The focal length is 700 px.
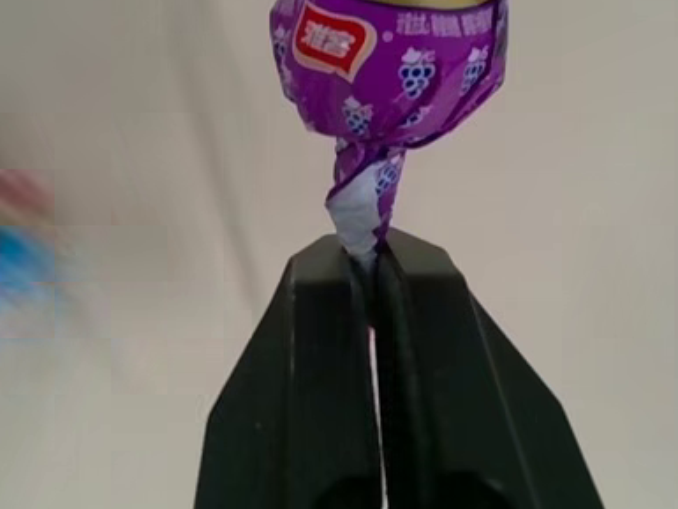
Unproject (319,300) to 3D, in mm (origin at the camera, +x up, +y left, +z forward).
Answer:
(-5, 2, 81)

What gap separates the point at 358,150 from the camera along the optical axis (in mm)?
85

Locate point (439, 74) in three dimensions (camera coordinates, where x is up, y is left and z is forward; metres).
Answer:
(0.021, -0.012, 0.079)

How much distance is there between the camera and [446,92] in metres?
0.081

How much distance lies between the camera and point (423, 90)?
0.080m

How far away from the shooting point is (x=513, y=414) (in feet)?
0.223

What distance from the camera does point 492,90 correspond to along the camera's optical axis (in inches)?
3.37

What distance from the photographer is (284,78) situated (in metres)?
0.087

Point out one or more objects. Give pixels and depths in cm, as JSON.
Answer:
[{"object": "purple-wrapped lollipop", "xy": [390, 53], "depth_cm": 7.8}]

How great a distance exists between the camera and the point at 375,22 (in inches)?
3.06

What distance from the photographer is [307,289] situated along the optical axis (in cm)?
8.3
